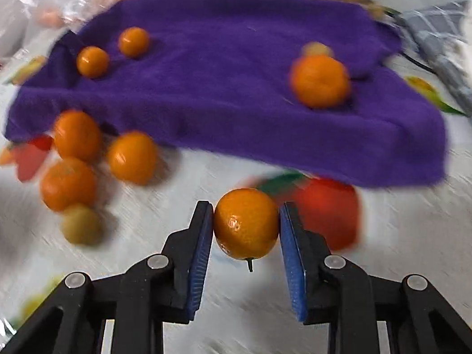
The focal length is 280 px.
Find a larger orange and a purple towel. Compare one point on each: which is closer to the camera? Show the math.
Larger orange: pixel (320, 80), depth ~ 18.8 cm
Purple towel: pixel (232, 86), depth ~ 23.2 cm
Comparison: 18.8 < 23.2
Closer: larger orange
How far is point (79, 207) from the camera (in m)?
0.145
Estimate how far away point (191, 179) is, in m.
0.178
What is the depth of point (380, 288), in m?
0.068
